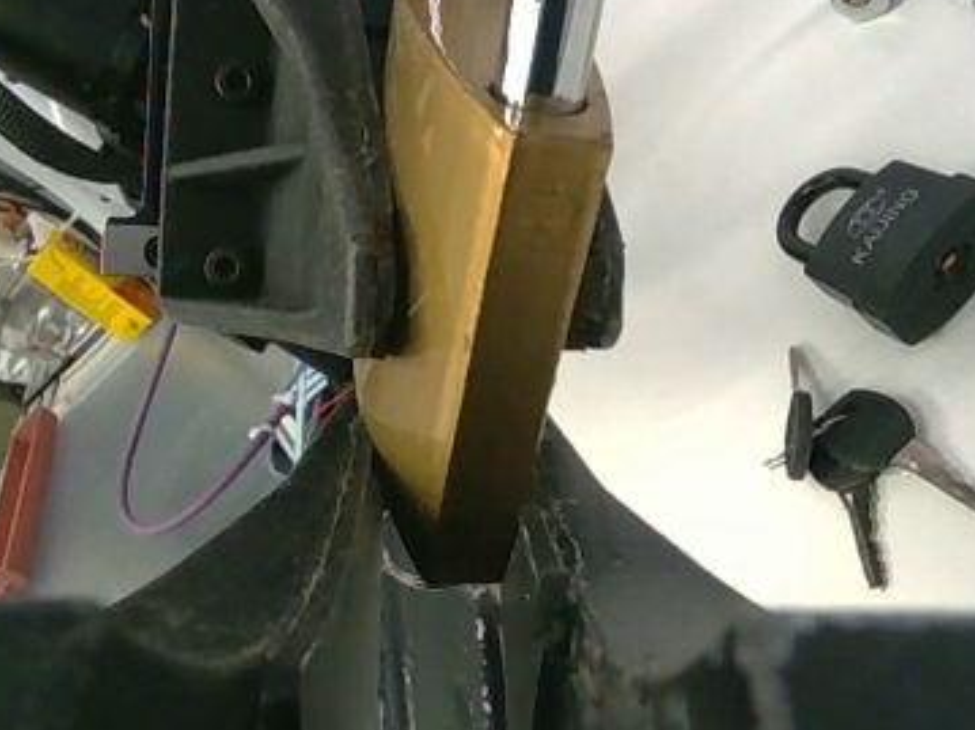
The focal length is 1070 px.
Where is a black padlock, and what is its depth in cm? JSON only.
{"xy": [916, 240], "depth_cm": 33.7}
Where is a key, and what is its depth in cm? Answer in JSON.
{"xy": [873, 438], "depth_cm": 33.0}
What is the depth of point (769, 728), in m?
0.031
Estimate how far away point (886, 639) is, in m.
0.033
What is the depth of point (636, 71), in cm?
57.2
